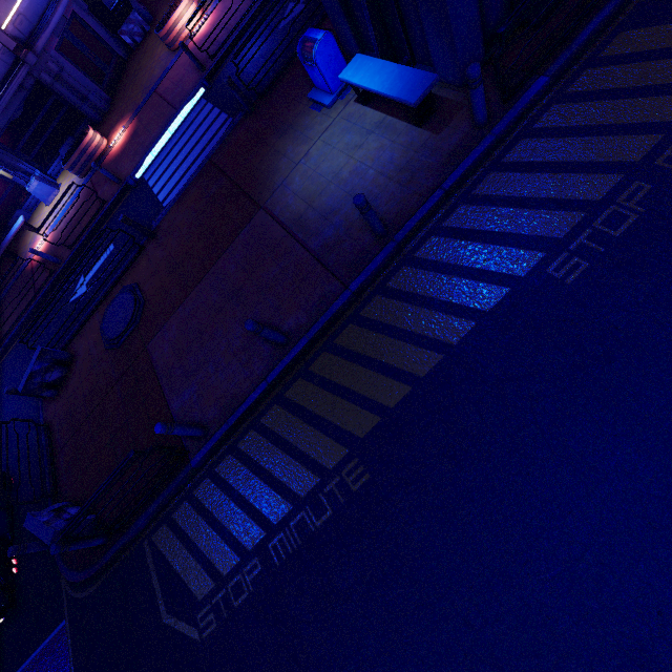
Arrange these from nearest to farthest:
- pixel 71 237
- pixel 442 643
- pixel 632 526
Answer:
pixel 632 526 < pixel 442 643 < pixel 71 237

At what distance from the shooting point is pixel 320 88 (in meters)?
8.70

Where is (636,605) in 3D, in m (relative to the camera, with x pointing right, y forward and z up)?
(3.25, 3.63, -2.91)

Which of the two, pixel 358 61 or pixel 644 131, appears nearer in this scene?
pixel 644 131

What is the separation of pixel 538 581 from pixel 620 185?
5530 mm

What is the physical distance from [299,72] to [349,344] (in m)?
8.53

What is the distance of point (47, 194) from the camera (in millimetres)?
17328

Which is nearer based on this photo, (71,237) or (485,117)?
(485,117)

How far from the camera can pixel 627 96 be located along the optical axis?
207 inches

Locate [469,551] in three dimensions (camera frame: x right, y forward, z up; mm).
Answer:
(1790, 4492, -2885)

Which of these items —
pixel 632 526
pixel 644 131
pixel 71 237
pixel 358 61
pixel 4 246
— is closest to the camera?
pixel 632 526

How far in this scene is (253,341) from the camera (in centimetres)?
736

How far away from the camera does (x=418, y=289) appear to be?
19.7 feet

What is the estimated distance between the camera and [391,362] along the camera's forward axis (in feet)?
19.2

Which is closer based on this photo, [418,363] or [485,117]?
[418,363]

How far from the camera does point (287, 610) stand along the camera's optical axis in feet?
17.9

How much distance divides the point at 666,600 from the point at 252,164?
11280 millimetres

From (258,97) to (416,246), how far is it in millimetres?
7795

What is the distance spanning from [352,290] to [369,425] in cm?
254

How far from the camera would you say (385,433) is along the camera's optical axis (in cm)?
553

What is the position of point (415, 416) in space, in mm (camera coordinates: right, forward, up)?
(1268, 5375, -1285)

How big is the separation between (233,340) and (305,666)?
5839 mm

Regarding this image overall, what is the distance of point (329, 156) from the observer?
797cm
